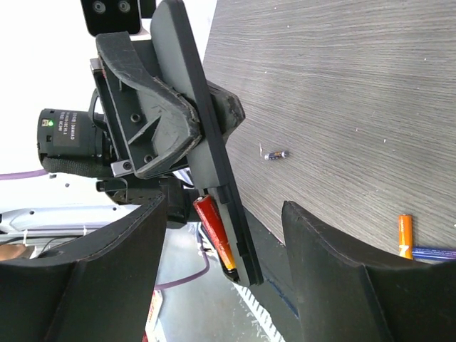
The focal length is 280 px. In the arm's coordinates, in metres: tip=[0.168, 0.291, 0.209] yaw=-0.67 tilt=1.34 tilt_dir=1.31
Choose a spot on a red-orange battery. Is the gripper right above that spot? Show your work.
Red-orange battery: at (204, 206)
Going straight down, the gripper lands at: (223, 204)
Offset right in the image: about -0.008 m
Offset up in the image: about -0.001 m
Image right, in the arm's axes = (cos(yaw), sin(yaw)) = (cos(-0.67), sin(-0.67)) = (0.784, -0.621)
Image up, in the arm's axes = (-sin(yaw), cos(yaw)) = (0.621, 0.784)
Move = offset right * image right + offset up * image up = -0.008 * (0.784, -0.621) + (-0.001) * (0.621, 0.784) = (-0.007, 0.004) m
Goal = tip + move = (0.168, 0.291) + (-0.007, 0.004) = (0.161, 0.295) m
Distance to move = sqrt((-0.007)^2 + 0.004^2) = 0.008 m
Lined up (within 0.02 m)? 0.008 < 0.02, so yes
